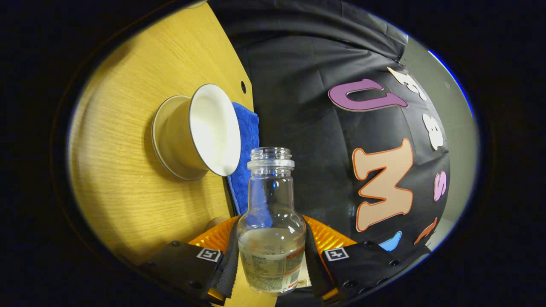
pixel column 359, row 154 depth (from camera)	41.9 centimeters
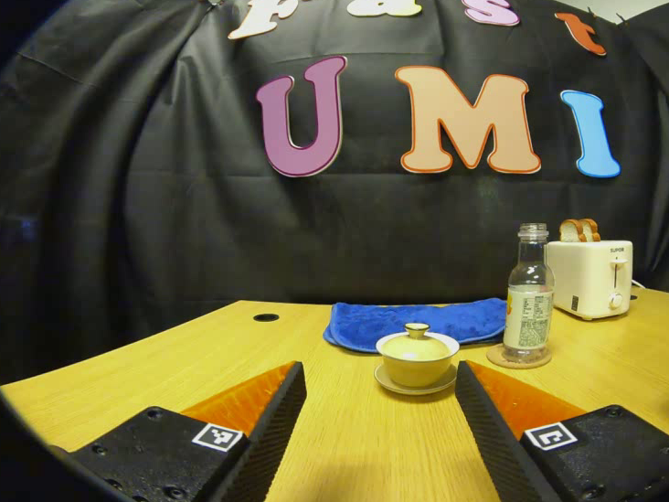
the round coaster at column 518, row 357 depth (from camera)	28.3 centimeters
